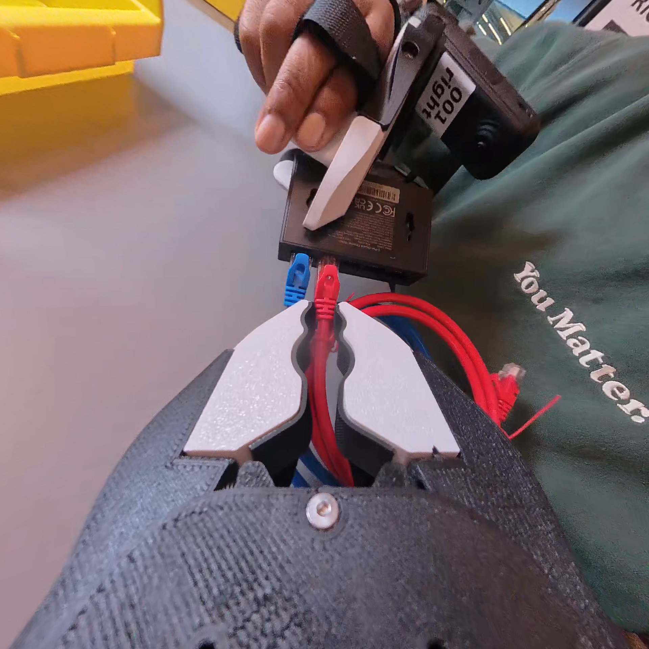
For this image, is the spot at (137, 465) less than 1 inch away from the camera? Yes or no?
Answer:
no
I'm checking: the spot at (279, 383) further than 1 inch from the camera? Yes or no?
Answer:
yes
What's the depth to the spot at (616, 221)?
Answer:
~8 inches
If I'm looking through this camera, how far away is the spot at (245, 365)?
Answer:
~3 inches
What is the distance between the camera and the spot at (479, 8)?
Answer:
~174 inches
